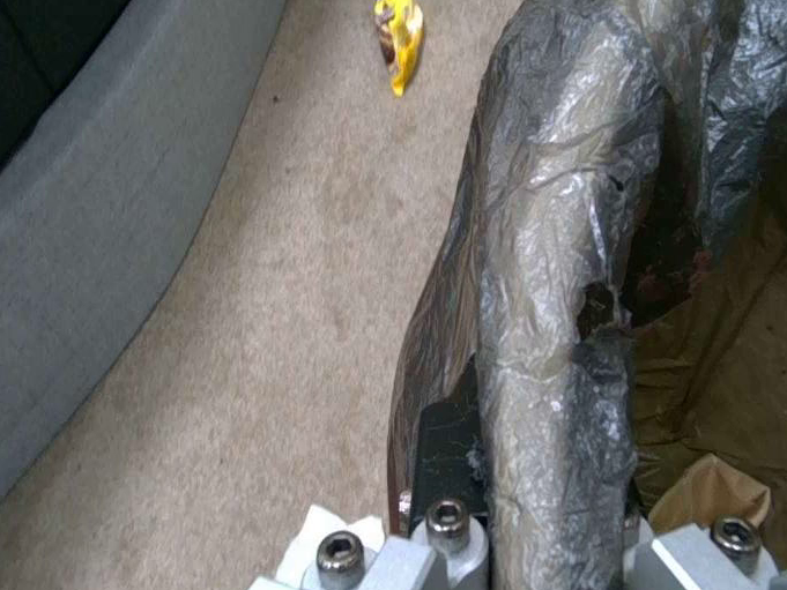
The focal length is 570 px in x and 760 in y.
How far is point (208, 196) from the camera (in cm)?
70.9
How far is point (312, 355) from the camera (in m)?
0.599
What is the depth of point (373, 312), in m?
0.620
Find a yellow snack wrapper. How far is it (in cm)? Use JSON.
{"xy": [398, 16], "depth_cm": 83.9}
